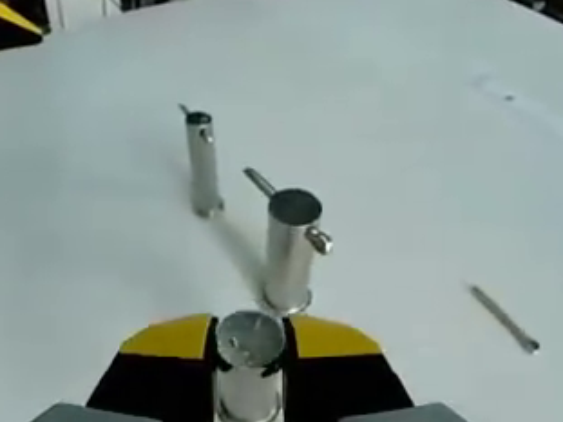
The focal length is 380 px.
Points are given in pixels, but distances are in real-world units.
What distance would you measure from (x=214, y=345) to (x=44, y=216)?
17.2cm

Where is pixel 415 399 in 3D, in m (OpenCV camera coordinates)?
(0.061, 0.085, 0.150)

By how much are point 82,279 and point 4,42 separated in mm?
142

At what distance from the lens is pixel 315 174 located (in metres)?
0.252

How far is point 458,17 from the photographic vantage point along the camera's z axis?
55.4 cm

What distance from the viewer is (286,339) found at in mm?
104

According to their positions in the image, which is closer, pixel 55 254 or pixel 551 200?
pixel 55 254

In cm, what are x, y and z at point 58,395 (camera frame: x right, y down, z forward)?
(-9.4, 8.8, 13.7)

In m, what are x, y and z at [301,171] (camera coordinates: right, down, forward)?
(0.013, -0.026, 0.254)

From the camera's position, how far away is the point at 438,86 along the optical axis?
1.165ft

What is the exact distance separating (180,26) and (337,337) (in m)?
0.471

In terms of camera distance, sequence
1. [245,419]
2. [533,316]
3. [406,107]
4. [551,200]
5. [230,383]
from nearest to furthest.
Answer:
[230,383] → [245,419] → [533,316] → [551,200] → [406,107]

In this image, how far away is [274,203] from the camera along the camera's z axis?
5.51 inches

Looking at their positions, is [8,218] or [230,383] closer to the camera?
[230,383]

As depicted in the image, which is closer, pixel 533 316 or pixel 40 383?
pixel 40 383

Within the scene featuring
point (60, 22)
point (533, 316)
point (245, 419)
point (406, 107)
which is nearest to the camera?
point (245, 419)

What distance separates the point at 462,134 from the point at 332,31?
0.241m

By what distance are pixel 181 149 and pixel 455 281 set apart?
0.199 m

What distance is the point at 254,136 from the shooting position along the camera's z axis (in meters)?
0.279

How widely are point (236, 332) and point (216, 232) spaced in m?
0.114

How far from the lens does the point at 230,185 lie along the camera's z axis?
0.240 m

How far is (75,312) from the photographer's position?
168 millimetres

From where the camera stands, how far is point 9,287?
17.0 centimetres
